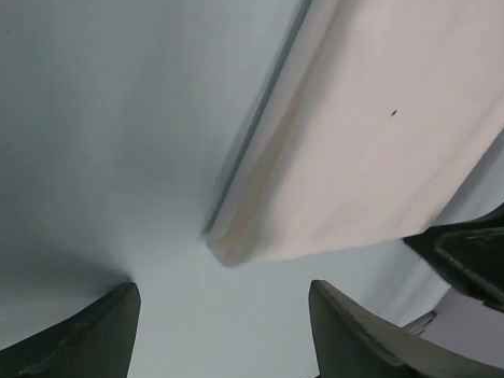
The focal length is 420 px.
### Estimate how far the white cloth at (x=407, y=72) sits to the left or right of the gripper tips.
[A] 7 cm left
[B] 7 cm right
B

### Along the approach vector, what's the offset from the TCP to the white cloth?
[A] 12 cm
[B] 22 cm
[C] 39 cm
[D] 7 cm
D

